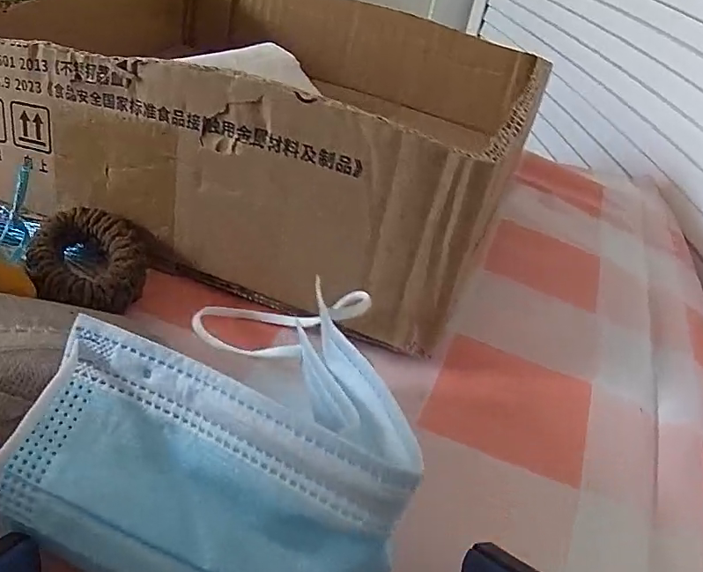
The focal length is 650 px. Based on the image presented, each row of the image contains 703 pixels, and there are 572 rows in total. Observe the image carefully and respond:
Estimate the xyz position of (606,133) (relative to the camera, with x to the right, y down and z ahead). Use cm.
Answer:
(23.7, -14.6, 56.8)

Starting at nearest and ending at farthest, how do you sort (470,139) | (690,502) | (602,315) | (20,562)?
(20,562) < (690,502) < (602,315) < (470,139)

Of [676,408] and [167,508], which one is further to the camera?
[676,408]

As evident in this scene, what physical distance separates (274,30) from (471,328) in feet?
0.92

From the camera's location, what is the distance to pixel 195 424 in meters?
0.13

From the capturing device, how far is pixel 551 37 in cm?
69.7

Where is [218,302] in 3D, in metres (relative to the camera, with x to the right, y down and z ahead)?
(-0.047, 0.006, 0.233)

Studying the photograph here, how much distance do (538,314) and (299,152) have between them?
0.13 meters

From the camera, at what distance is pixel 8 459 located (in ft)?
0.39

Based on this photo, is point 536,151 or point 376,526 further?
point 536,151

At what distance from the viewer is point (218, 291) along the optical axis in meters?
0.24

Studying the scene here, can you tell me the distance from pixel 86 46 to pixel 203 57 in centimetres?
8.5

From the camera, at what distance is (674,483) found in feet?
0.67

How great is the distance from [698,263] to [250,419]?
15.71 inches

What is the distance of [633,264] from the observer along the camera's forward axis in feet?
1.10

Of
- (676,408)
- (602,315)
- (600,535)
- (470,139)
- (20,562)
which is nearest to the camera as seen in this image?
(20,562)

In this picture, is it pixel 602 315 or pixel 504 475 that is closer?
pixel 504 475

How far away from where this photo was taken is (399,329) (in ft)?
0.71

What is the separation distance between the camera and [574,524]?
180mm

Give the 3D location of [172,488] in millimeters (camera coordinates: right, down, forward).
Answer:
(-36, 40, 124)

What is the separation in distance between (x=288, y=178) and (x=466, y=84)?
24.6 cm

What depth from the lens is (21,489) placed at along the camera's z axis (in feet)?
0.39

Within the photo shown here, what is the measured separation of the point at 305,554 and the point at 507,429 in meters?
0.11
